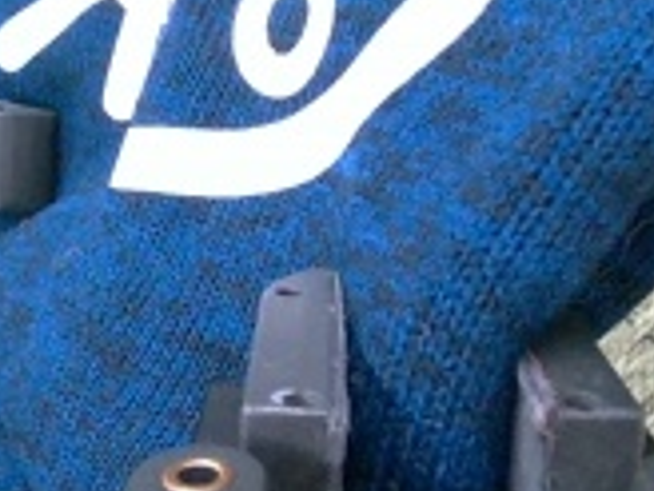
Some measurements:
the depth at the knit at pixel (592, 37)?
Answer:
3.6 inches
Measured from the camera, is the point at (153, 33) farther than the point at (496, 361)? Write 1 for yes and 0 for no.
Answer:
1
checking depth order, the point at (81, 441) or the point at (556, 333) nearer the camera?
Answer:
the point at (556, 333)
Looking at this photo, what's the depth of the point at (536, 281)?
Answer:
3.5 inches
